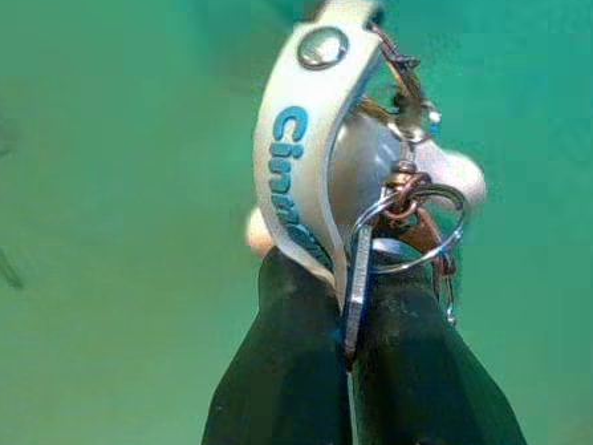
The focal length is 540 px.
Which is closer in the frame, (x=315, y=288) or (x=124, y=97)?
(x=315, y=288)

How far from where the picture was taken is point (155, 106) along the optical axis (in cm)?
13.2

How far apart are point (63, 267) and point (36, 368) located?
66 mm

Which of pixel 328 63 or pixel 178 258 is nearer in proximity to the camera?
pixel 328 63

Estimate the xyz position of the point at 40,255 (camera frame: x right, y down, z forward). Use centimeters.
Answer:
(-7.9, 1.0, 16.8)

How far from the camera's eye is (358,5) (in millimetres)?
96

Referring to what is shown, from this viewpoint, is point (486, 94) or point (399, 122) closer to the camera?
point (399, 122)

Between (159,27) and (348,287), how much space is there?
0.075 metres

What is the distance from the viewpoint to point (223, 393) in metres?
0.067

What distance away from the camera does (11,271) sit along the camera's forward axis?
0.563 feet

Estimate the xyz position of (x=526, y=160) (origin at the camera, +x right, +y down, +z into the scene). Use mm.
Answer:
(66, -18, 155)

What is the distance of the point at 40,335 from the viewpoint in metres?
0.198

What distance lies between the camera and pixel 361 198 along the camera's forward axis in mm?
88

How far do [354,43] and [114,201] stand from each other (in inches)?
3.74

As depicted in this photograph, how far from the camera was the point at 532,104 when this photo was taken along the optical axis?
141 mm

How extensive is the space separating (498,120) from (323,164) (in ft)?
0.276

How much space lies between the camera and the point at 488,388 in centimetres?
6.6

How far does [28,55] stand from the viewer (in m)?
0.120

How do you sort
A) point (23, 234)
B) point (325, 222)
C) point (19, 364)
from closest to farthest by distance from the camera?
point (325, 222) < point (23, 234) < point (19, 364)

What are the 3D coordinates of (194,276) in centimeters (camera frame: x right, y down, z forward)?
(-3.4, 1.8, 17.9)

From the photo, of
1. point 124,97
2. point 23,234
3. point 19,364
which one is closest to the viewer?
point 124,97

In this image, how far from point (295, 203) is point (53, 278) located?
0.124 m
